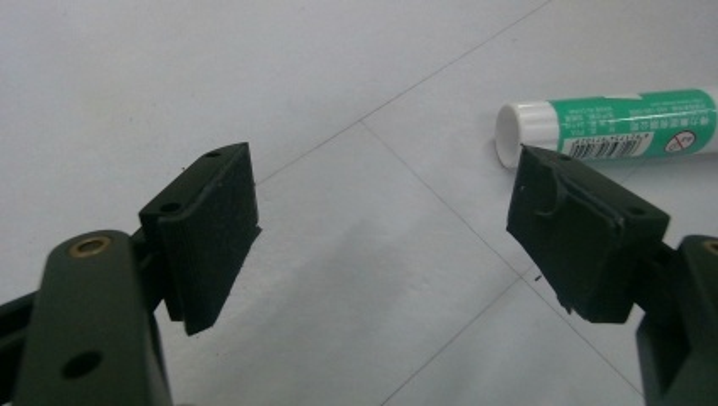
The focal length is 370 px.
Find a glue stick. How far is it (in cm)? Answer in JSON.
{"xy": [659, 122], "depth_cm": 13.1}
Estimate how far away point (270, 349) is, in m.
0.123
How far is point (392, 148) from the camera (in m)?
0.160
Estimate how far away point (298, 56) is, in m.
0.189
